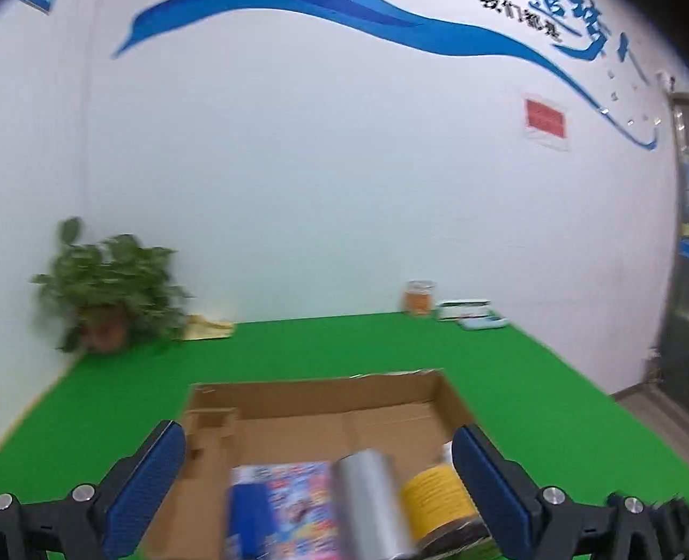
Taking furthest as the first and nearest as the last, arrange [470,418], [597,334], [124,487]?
1. [597,334]
2. [470,418]
3. [124,487]

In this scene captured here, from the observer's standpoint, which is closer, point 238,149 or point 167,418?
point 167,418

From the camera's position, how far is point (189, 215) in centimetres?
91.7

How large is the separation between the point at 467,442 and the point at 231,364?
738 millimetres

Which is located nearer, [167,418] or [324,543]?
[324,543]

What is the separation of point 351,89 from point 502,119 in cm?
54.2

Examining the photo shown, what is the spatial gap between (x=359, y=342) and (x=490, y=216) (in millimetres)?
648

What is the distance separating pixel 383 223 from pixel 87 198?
3.227 ft

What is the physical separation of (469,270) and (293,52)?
92.6 cm

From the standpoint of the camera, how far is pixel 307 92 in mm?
884

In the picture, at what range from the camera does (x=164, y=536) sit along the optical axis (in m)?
0.23

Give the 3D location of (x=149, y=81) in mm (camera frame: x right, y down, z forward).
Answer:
(-595, -669, 778)

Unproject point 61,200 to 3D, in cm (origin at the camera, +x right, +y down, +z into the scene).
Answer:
(-81.7, -27.7, 68.6)

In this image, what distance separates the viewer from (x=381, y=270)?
1.05 meters

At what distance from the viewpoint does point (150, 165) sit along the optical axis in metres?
0.85

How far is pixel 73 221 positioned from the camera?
0.71 meters

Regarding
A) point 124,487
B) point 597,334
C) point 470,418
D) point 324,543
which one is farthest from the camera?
point 597,334

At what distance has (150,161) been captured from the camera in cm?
85.1

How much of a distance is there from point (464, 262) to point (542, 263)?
38.1 centimetres

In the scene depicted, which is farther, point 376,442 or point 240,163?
point 240,163

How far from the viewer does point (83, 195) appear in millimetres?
796

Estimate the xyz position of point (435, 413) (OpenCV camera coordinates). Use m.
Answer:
(0.166, 0.233, 0.537)

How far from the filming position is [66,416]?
474 millimetres
